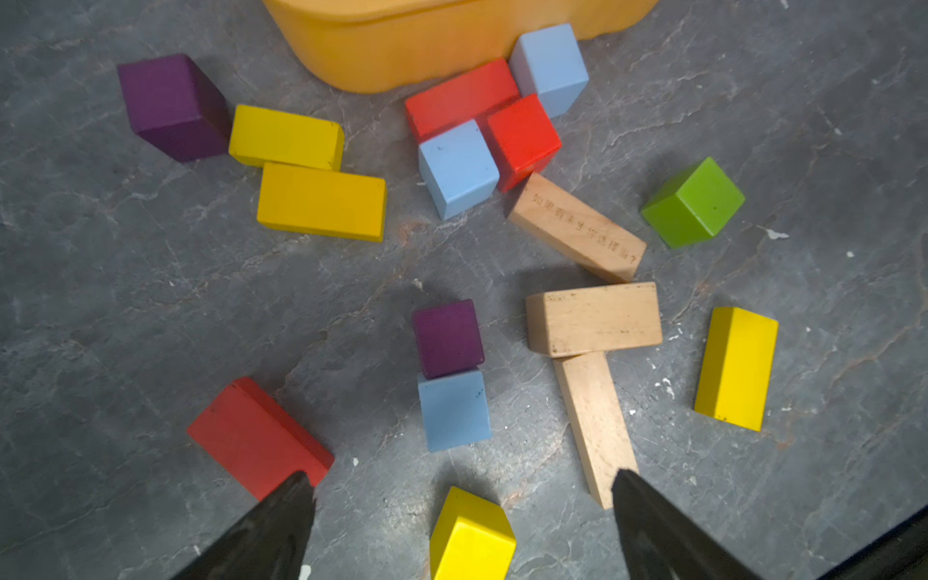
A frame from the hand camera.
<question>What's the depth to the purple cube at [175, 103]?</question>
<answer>Around 6 inches.</answer>
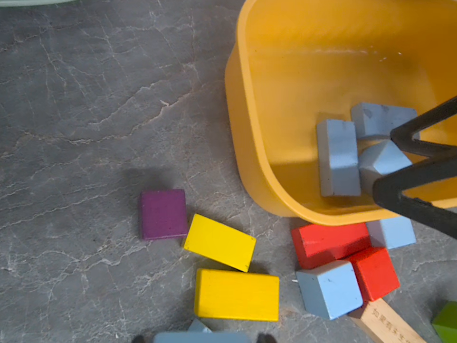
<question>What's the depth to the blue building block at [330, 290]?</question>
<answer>Around 9 inches.</answer>
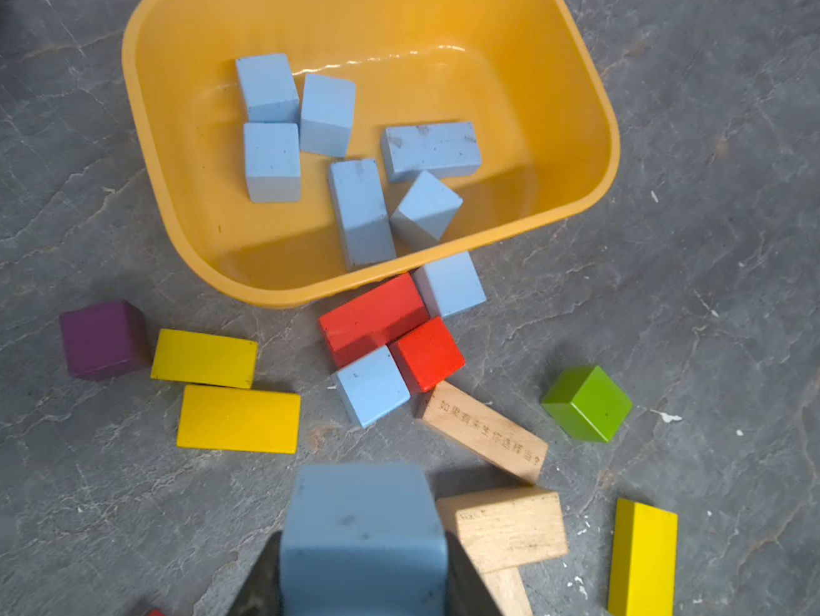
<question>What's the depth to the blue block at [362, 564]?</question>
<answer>Around 3 inches.</answer>
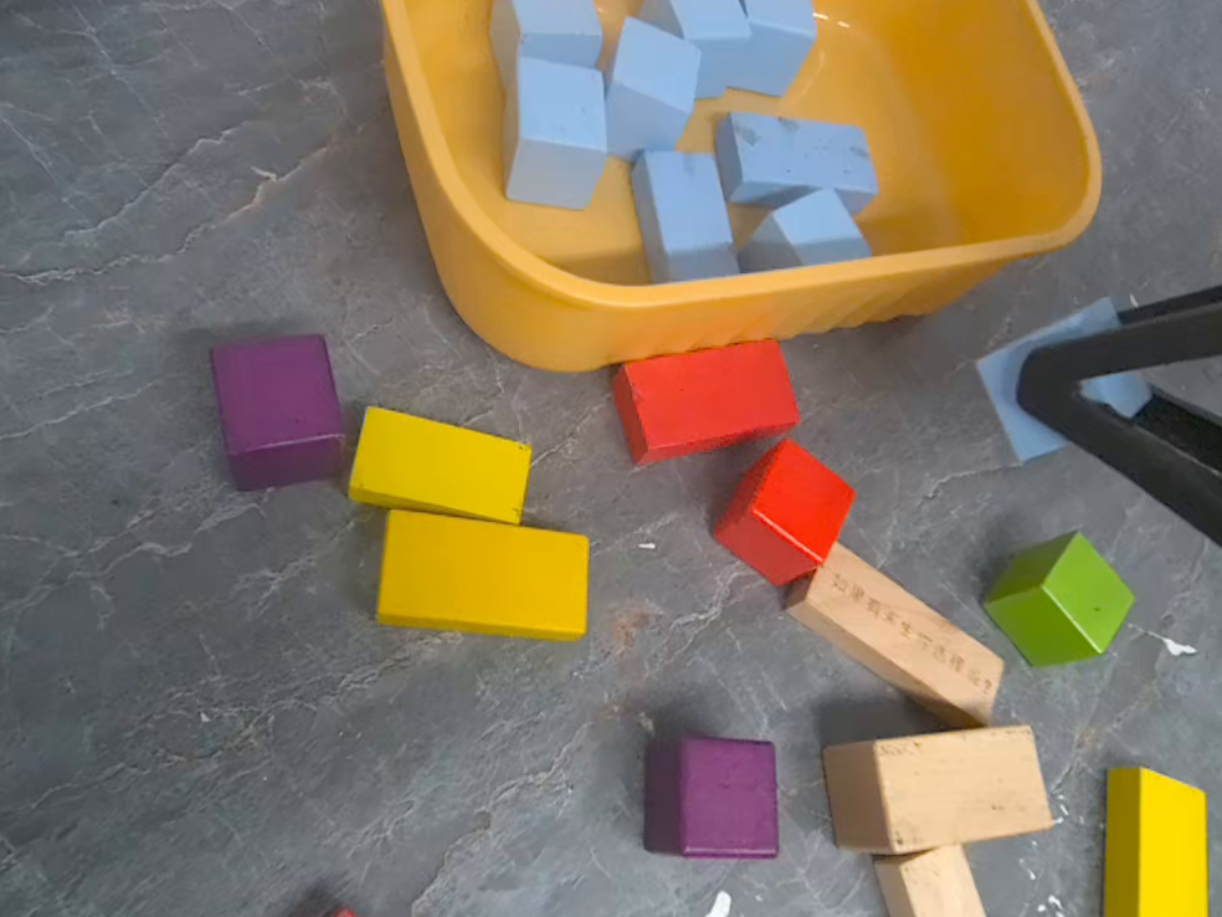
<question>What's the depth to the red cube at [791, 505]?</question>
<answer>Around 10 inches.</answer>
